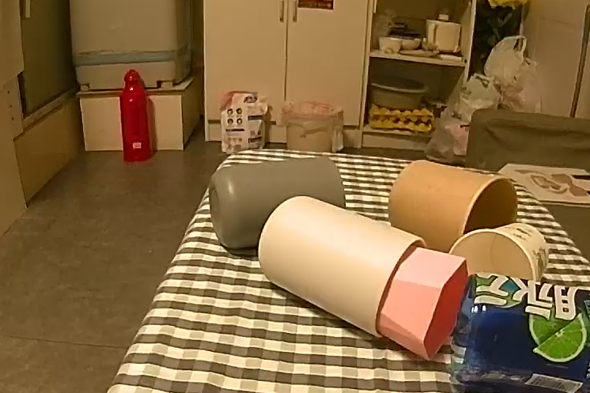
If the brown paper cup at (439, 204) were spun around to face directly toward the white cylinder at (334, 257), which side of the picture would it be facing, right or left?
left
Loading items starting from the right side of the image, is the brown paper cup at (439, 204) loaded after or before the white cylinder at (334, 257)?
before
